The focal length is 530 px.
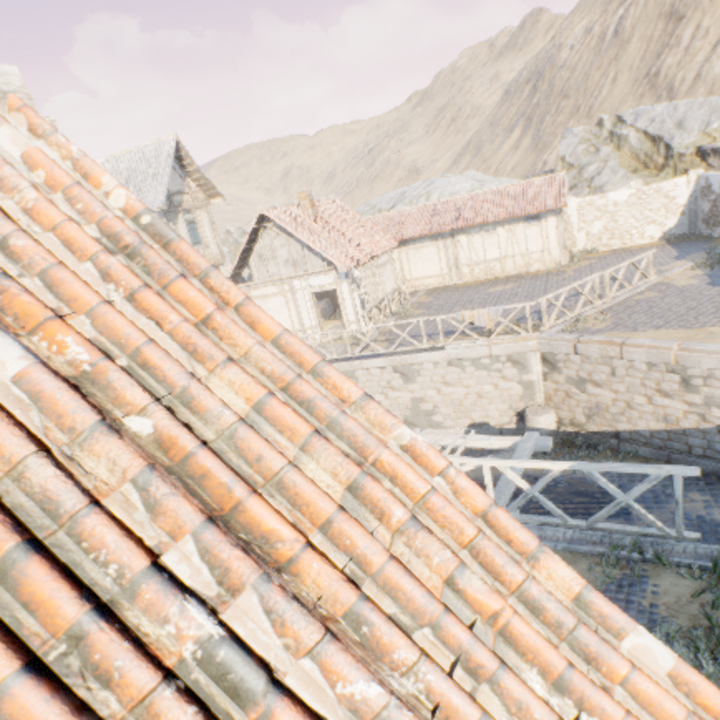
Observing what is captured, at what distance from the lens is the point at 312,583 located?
4.92 feet

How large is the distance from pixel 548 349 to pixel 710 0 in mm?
56717

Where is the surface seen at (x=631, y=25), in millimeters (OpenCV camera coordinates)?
(30084, -36829, 61579)

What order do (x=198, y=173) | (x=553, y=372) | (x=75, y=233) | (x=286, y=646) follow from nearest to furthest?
(x=286, y=646) < (x=75, y=233) < (x=553, y=372) < (x=198, y=173)

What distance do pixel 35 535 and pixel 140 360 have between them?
2.30ft

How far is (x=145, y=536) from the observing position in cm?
138

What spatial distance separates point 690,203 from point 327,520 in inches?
1282

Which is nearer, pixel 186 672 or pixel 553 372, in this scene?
pixel 186 672

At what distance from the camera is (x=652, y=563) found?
6.76m

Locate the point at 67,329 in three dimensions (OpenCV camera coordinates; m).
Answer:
(-0.94, -0.09, 1.72)

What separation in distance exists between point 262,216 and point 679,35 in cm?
5362

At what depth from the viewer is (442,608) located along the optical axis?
5.23 ft

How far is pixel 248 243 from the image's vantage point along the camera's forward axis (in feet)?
74.4

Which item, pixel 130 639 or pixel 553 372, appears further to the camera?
pixel 553 372

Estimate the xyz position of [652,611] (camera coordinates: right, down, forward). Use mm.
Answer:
(3429, 2956, 6031)

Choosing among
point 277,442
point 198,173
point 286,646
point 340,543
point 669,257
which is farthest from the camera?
point 198,173

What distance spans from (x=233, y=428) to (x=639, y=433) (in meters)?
16.0

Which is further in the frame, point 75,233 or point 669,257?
point 669,257

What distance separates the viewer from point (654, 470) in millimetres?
6743

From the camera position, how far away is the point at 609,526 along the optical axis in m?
7.32

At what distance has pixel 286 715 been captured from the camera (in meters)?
1.16

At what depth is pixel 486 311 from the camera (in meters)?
17.5

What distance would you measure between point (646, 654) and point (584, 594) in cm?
29
